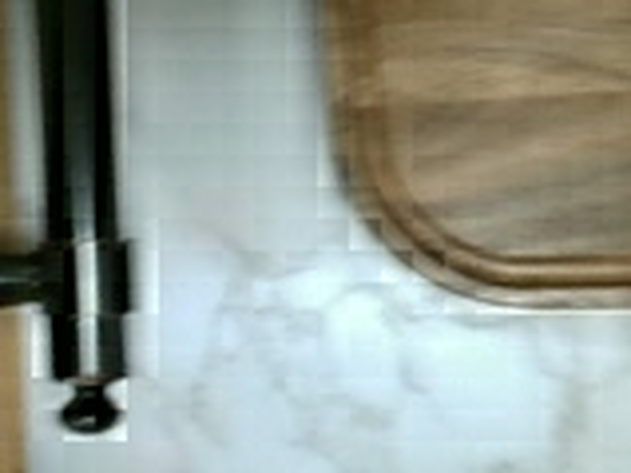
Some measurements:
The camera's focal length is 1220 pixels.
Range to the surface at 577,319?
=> 0.390 meters
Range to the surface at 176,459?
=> 0.397 meters
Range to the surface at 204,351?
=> 0.396 meters
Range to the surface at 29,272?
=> 0.308 meters
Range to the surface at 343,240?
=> 0.393 meters
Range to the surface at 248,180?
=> 0.394 meters
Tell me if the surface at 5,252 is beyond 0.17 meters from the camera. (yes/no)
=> yes
